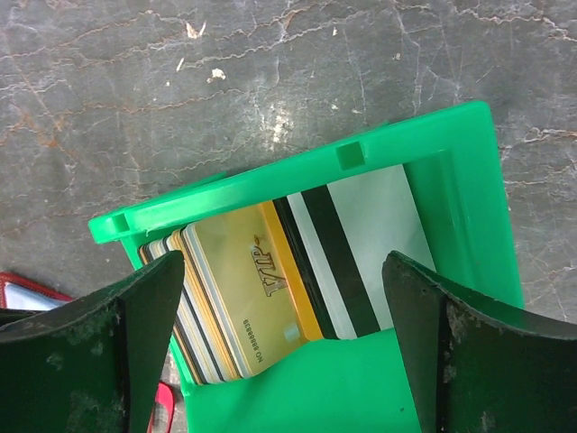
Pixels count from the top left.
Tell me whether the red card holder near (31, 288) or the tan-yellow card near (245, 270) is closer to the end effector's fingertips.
the tan-yellow card
